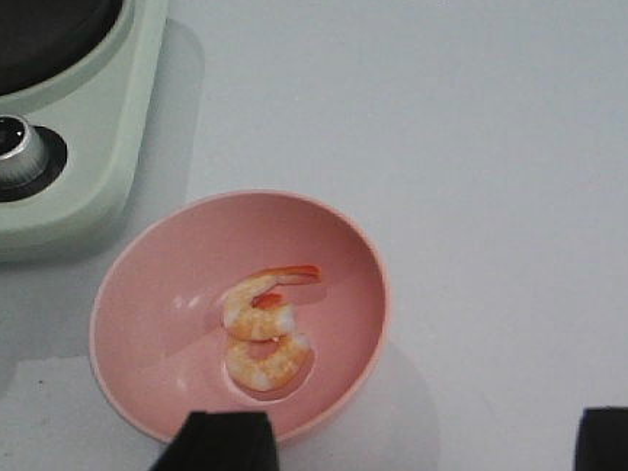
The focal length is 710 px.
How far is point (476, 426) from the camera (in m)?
0.36
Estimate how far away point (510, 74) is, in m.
0.49
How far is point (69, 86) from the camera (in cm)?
40.2
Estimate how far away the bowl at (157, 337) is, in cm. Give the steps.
Real span ≈ 13.2 cm
Opposite edges: (90, 317), (386, 313)
Span in the image = √((386 − 90)² + (317 − 313)²) = 296 px
Distance = focal length × real span / span in the image = 710 × 13.2 / 296 = 31.7 cm
